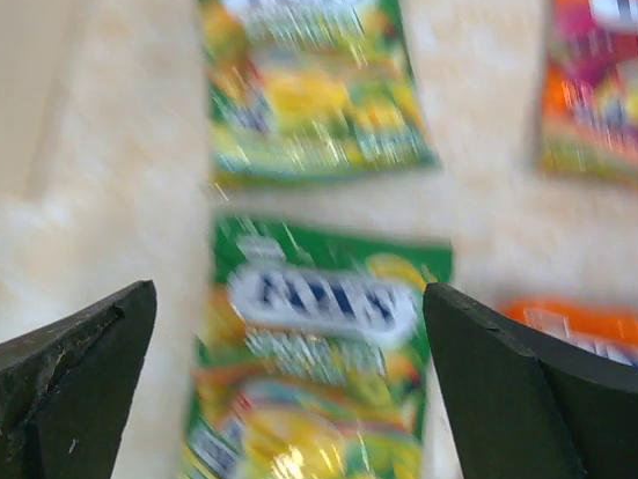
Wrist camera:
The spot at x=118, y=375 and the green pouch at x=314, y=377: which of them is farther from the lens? I think the green pouch at x=314, y=377.
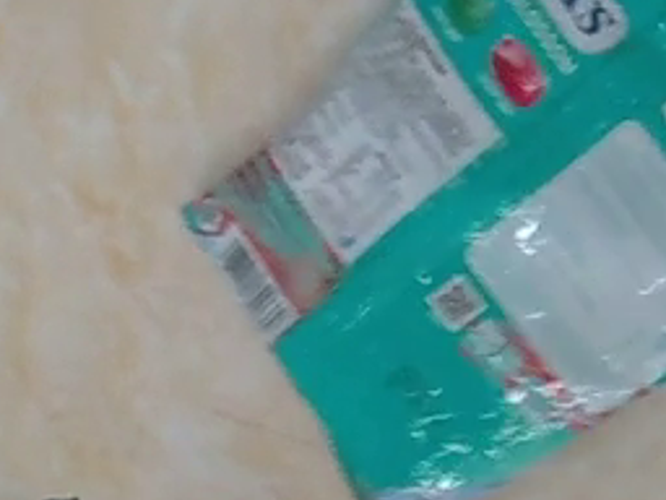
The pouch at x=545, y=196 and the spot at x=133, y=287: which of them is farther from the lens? I think the spot at x=133, y=287.
